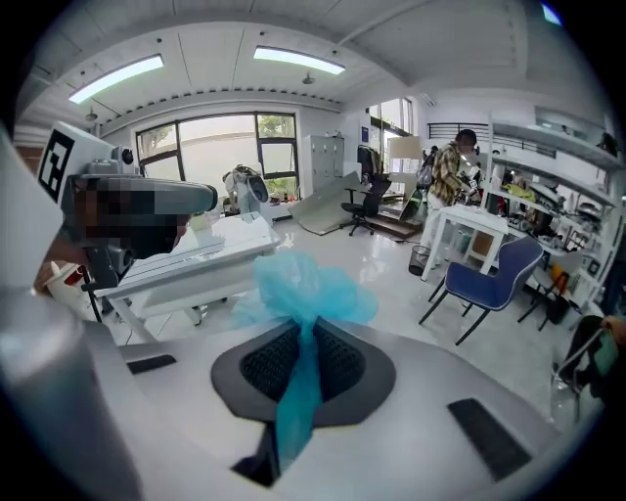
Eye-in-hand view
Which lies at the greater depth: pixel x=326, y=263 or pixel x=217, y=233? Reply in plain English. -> My answer is pixel x=326, y=263.
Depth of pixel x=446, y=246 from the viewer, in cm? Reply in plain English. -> Maybe 189 cm.
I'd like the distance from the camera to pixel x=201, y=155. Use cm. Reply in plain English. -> Close to 241 cm.
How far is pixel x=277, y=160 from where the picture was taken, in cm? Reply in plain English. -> I'd say 327 cm.
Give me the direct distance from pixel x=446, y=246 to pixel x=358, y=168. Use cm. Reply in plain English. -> roughly 263 cm
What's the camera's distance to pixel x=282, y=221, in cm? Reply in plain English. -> Roughly 346 cm from the viewpoint.
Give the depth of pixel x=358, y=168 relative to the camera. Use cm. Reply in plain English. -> About 338 cm.
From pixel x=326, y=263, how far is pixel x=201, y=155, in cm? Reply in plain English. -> Just about 331 cm.
